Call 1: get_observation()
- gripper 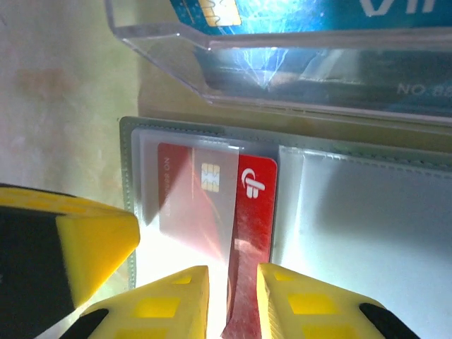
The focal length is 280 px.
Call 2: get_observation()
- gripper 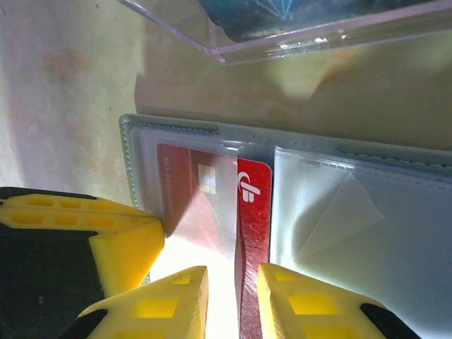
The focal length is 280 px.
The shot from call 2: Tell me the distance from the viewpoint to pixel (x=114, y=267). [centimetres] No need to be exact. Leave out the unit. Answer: 10
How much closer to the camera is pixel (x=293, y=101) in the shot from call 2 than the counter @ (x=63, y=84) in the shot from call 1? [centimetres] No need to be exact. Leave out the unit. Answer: 9
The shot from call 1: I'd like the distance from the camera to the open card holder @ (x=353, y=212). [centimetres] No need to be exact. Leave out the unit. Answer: 9
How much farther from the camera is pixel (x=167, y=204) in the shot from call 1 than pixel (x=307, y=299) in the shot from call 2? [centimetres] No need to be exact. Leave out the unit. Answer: 5
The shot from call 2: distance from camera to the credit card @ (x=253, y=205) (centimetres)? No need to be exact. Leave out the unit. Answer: 9
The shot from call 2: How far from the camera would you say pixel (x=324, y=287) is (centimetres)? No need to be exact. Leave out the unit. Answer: 7
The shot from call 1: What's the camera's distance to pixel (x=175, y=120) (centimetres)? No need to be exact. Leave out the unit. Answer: 12
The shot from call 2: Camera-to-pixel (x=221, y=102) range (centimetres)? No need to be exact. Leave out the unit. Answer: 10
